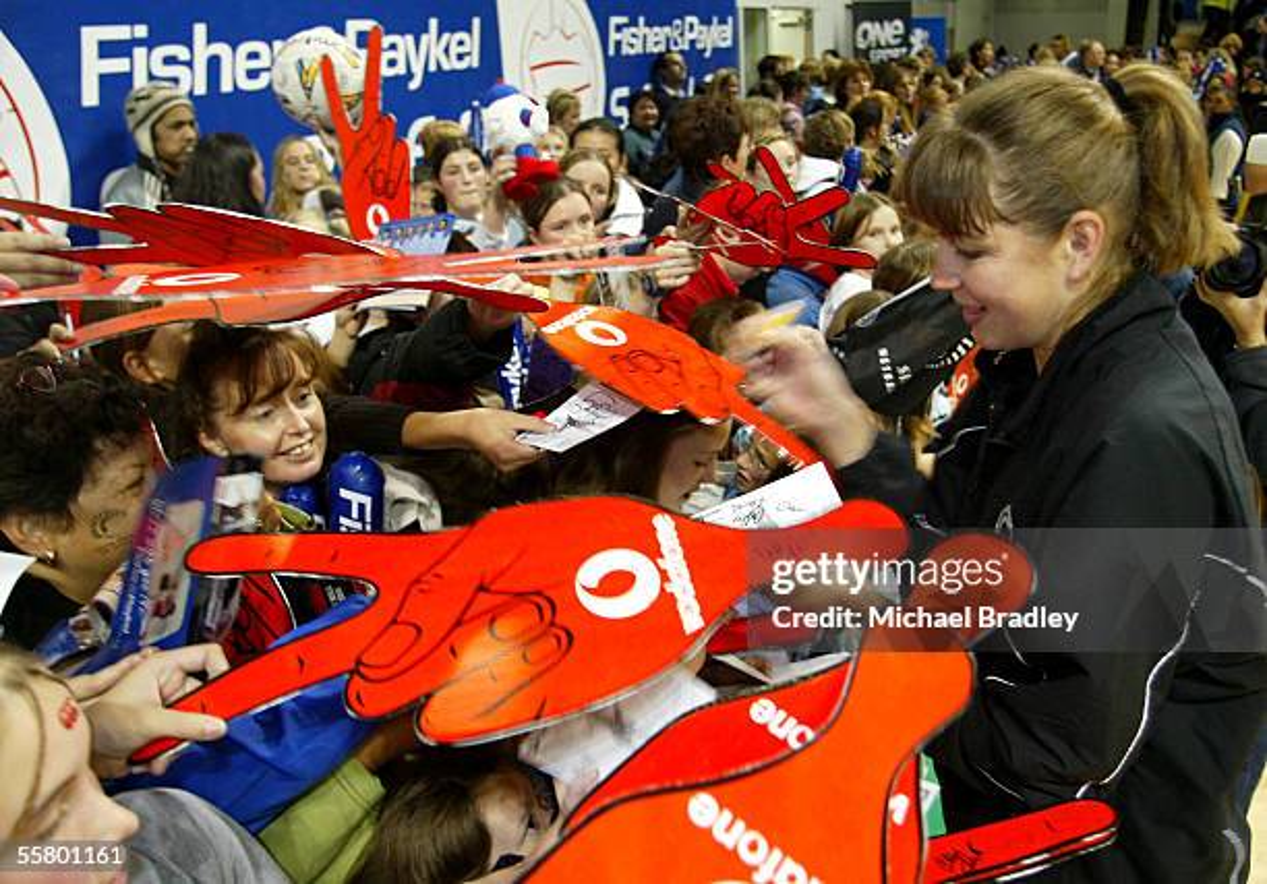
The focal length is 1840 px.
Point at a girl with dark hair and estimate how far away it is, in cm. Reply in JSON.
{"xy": [475, 193], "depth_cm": 499.4}
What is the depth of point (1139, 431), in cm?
230.3
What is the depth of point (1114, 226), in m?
2.430
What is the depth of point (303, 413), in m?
2.714
